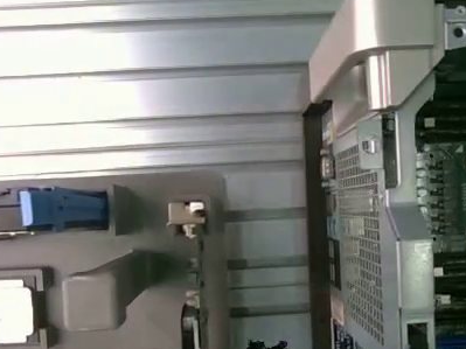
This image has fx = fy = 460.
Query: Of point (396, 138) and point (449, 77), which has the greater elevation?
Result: point (396, 138)
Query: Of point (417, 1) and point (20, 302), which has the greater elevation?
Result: point (417, 1)
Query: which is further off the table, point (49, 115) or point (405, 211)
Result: point (405, 211)
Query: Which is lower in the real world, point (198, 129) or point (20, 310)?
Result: point (198, 129)
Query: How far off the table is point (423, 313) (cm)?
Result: 16.8 cm
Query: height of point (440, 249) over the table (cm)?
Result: 1.7 cm
